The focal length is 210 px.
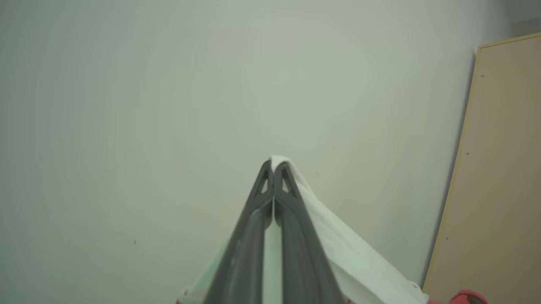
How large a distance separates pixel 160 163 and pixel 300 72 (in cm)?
41.2

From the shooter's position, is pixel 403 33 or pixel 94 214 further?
pixel 403 33

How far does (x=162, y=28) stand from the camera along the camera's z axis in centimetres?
40.2

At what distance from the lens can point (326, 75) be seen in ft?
1.902

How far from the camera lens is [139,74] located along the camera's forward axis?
0.394m

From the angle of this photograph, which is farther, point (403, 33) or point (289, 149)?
point (403, 33)

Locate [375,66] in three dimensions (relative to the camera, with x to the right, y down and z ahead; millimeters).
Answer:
(345, -308, 651)

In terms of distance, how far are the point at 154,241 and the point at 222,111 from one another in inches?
13.07

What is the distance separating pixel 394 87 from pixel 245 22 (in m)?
0.547

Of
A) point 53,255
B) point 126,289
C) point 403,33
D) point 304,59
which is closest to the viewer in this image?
point 53,255

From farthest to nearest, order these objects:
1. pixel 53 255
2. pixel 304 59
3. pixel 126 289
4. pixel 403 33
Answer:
pixel 403 33
pixel 304 59
pixel 126 289
pixel 53 255

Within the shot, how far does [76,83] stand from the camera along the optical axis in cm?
35.6

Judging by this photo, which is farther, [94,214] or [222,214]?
[222,214]

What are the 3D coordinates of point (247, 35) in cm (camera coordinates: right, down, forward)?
(-5.1, -29.9, 47.7)

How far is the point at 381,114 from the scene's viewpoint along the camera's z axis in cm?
68.4

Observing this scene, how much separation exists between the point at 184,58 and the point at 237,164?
258 millimetres

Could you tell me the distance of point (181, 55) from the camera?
16.62 inches

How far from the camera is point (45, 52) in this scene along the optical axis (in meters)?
0.332

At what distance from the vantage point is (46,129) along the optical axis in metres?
0.345

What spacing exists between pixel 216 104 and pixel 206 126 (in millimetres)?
56

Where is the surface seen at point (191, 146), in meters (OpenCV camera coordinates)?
(-0.173, -0.033, 0.453)

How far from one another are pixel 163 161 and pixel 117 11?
29.9cm

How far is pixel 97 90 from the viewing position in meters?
0.369
